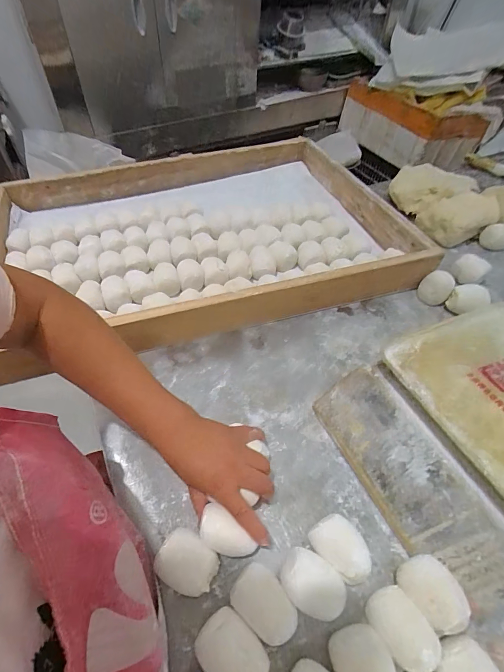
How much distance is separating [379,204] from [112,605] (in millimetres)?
808

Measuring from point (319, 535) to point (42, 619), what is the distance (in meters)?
0.267

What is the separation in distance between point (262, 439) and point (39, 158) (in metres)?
1.272

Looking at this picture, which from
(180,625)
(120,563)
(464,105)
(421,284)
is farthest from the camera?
(464,105)

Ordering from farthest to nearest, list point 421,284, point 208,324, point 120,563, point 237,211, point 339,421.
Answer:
point 237,211
point 421,284
point 208,324
point 339,421
point 120,563

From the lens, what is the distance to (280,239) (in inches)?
27.54

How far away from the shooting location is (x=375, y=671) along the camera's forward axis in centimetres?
27.6

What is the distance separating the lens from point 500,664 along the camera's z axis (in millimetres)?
306

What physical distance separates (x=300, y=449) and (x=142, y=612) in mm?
268

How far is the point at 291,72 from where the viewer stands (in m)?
1.566

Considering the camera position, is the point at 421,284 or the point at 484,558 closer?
the point at 484,558

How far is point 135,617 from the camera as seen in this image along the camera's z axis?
23.9cm

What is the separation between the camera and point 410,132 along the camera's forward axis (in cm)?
155.5

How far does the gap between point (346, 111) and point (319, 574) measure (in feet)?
6.129

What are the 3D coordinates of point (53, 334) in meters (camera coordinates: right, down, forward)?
(-0.197, 0.000, 0.313)

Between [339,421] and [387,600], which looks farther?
[339,421]

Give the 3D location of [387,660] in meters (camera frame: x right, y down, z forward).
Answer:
(0.113, 0.277, 0.277)

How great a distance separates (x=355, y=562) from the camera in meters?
0.333

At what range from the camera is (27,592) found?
0.173 meters

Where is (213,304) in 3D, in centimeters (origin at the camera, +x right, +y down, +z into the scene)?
(-6.5, -4.6, 52.2)

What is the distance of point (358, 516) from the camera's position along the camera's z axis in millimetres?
401

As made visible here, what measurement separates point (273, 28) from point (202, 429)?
67.57 inches
